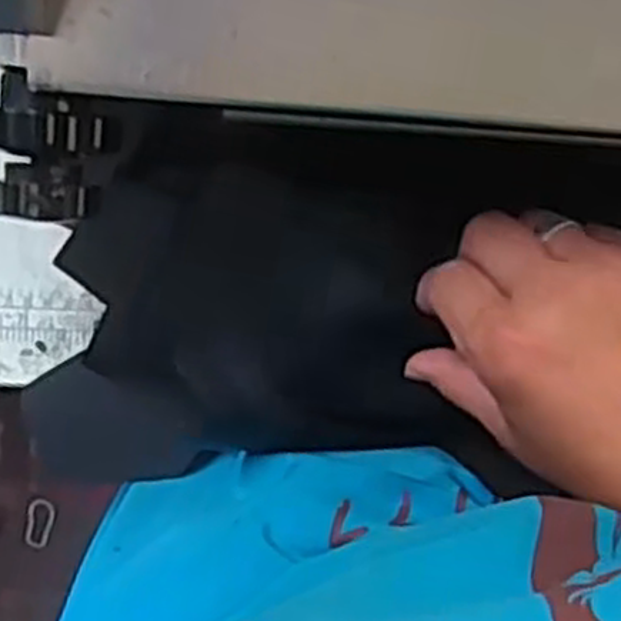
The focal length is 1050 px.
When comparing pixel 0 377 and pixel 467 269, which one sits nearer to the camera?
pixel 467 269

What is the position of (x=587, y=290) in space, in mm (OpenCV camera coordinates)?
(92, -7, 342)

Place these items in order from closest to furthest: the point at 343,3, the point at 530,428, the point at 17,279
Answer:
the point at 530,428, the point at 17,279, the point at 343,3

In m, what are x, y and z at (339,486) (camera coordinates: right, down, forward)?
(0.011, 0.067, 0.403)

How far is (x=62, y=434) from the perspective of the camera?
0.542 meters

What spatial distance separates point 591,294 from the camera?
0.341 meters

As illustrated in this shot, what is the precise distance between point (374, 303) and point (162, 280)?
0.107 m

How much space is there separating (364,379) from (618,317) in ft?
0.379

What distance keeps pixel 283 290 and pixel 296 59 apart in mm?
256

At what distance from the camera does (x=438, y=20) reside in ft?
2.095

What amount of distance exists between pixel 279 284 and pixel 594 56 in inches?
12.00

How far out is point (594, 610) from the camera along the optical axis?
223 mm

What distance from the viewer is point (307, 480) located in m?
0.416

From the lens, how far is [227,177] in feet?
1.434

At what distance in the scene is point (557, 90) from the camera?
63.9cm

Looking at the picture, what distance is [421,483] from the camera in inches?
15.39

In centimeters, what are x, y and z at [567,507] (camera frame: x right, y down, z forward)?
(7.4, 5.7, 29.6)

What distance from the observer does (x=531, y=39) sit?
2.083 feet

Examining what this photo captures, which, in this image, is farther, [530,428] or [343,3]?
[343,3]

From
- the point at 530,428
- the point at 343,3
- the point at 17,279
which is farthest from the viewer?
the point at 343,3

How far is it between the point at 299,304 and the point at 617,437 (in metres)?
0.147

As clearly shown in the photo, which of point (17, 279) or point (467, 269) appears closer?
point (467, 269)

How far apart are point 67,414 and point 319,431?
0.545ft
